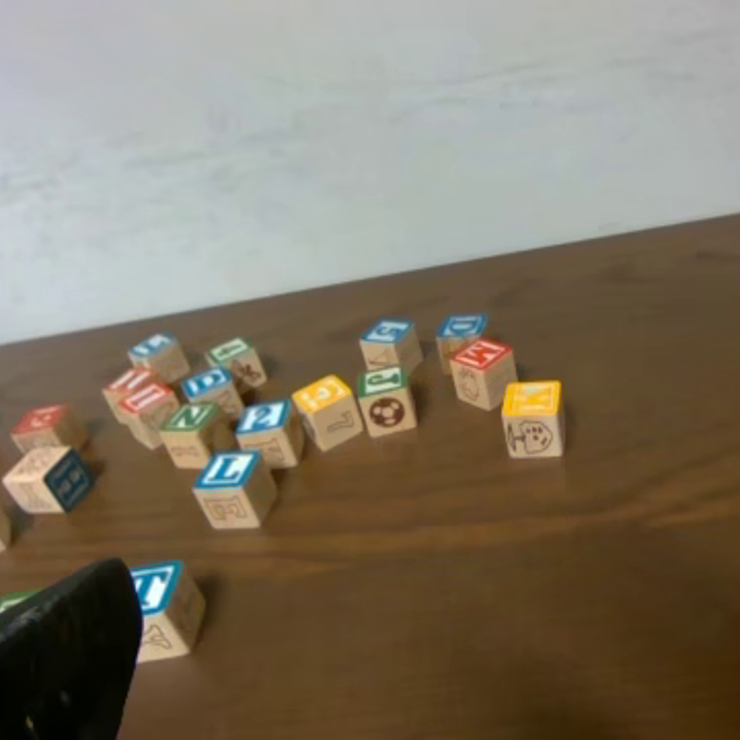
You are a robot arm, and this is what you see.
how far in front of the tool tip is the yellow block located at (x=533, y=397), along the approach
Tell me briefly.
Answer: Roughly 253 mm.
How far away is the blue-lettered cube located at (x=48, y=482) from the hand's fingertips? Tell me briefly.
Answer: It's 389 mm.
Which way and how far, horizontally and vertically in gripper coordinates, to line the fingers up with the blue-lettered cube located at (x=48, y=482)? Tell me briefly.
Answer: Move 248 mm left and 155 mm down.
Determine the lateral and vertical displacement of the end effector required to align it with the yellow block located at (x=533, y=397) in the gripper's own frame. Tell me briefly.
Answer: It's 38 mm right and 95 mm down.
